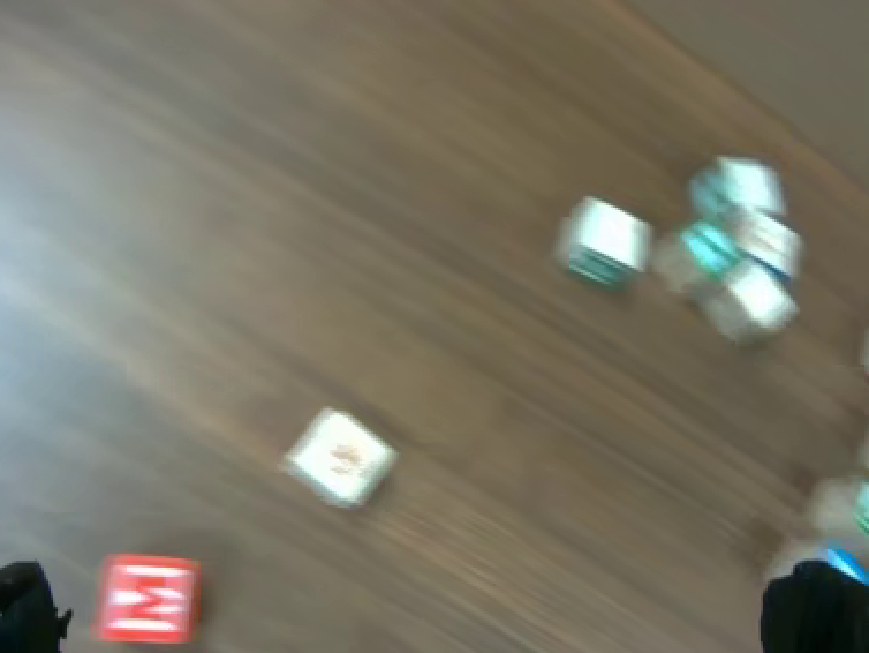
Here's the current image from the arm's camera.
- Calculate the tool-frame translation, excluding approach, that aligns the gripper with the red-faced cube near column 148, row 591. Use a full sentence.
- It's 10.4 centimeters left and 13.8 centimeters down in the gripper's frame.
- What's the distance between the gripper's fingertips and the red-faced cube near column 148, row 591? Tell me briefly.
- Distance is 22.3 centimeters.
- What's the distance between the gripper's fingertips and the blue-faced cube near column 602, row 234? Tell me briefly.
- Distance is 32.9 centimeters.
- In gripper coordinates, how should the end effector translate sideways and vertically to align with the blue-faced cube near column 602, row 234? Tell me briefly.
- It's 9.4 centimeters right and 5.3 centimeters down.
